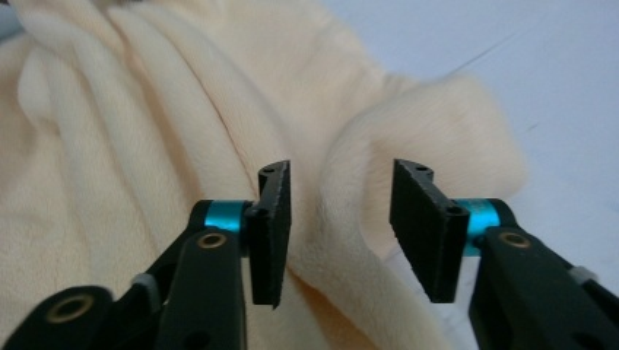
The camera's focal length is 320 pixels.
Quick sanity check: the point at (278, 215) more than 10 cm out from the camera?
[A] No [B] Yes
A
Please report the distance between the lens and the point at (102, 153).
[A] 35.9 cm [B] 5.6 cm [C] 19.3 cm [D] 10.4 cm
C
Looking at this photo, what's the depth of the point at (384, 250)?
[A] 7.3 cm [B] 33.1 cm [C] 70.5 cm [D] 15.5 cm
D
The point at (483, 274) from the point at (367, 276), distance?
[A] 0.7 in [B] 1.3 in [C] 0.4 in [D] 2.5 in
D
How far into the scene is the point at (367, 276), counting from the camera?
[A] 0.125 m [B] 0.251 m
A
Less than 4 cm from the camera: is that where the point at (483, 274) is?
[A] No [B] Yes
A
